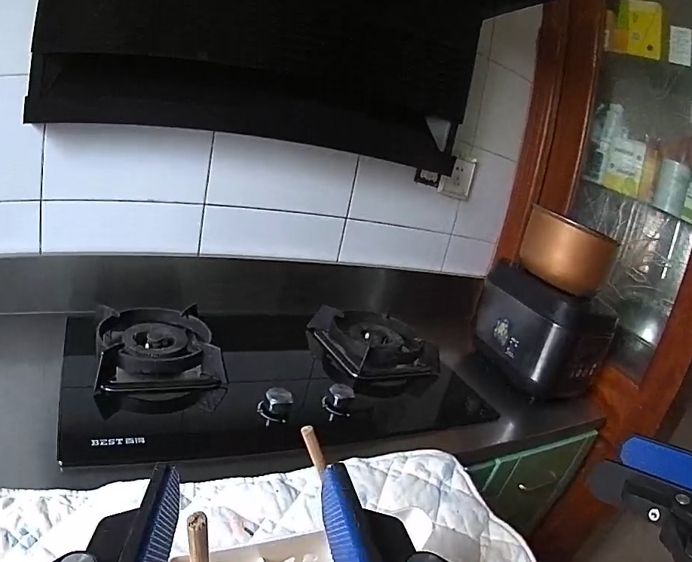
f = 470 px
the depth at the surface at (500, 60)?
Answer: Somewhere near 112.8cm.
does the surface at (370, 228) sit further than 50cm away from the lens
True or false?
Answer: true
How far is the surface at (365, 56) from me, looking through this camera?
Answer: 86.2cm.
